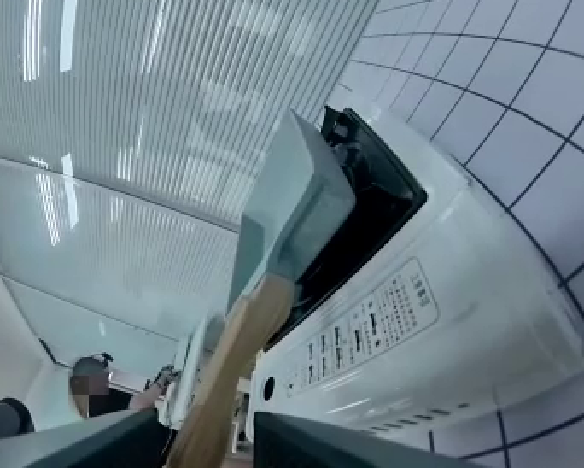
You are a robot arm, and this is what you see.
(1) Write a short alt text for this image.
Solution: A tilted gripper view of a pale grey-green object with a wooden part beside a white, labelled appliance and a tiled surface.
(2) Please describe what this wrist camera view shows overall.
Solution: The view is tilted, with a white appliance-like object that has a dark recess and a printed label, next to a white tiled surface. A pale grey-green object with a wooden part sits against the dark recess, and dark gripper jaws show at the bottom edge. A person with a blurred face is in the background at the lower left, beneath a shiny ribbed surface with light reflections.
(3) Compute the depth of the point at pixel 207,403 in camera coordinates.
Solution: About 8.9 centimeters
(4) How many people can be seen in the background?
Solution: One
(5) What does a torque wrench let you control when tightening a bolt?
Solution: How much turning force is applied
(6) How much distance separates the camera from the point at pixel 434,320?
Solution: About 10.7 centimeters
